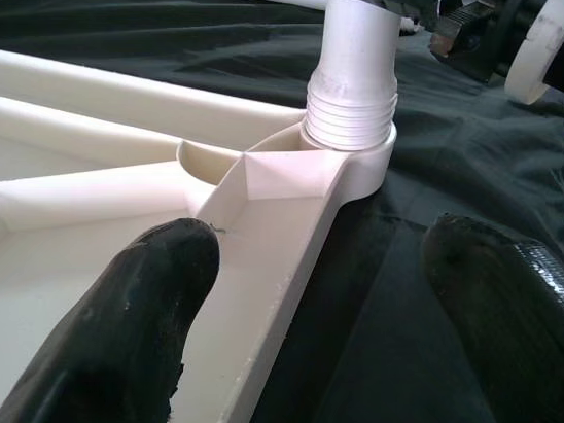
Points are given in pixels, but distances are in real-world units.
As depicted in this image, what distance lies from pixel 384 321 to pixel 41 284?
0.162 metres

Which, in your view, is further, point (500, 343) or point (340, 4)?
point (340, 4)

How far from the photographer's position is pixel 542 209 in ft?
0.848

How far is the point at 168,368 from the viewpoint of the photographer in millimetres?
71

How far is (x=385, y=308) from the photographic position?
0.199 meters

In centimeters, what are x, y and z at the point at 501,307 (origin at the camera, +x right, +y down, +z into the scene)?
(3.8, 1.6, 7.1)

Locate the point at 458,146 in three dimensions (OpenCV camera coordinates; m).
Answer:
(0.128, -0.047, 0.303)

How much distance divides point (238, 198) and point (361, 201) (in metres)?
0.080

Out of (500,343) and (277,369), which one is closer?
(500,343)

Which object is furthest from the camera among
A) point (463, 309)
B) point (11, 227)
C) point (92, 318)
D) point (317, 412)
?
point (11, 227)

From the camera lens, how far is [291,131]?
0.247 m

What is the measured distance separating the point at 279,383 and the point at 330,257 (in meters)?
0.076

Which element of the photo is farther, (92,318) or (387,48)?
(387,48)

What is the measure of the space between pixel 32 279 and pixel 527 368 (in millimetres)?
206

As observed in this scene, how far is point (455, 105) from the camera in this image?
356mm

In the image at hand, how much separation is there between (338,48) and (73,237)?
0.167m

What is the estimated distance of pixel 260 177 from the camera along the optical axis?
0.759 ft

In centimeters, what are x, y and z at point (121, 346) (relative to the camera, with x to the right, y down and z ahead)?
(-2.3, 2.0, 6.0)

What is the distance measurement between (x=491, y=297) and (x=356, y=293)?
13.5cm

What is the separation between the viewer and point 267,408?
0.163m

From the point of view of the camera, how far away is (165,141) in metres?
0.240

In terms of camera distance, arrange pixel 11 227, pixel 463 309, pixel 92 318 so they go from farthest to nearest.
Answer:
pixel 11 227 → pixel 463 309 → pixel 92 318

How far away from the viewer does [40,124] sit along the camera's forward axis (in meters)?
0.263
